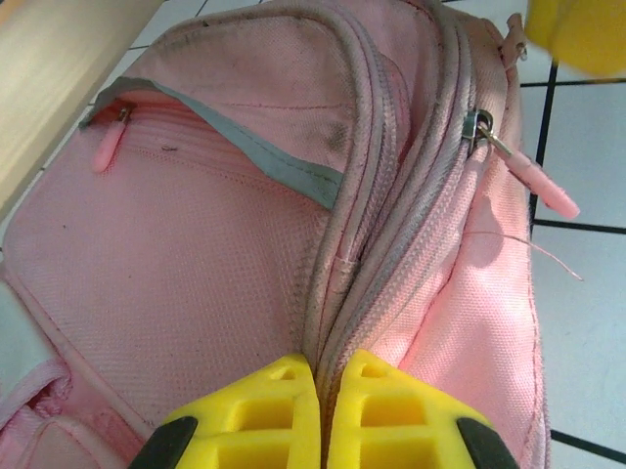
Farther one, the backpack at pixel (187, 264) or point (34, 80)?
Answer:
point (34, 80)
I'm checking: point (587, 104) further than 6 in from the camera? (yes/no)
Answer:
yes
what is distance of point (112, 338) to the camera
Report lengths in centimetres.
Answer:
15.0 cm
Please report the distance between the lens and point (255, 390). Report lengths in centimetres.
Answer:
7.4 cm
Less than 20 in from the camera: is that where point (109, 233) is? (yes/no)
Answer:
yes
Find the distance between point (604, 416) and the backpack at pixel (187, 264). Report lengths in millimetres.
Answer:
177 mm
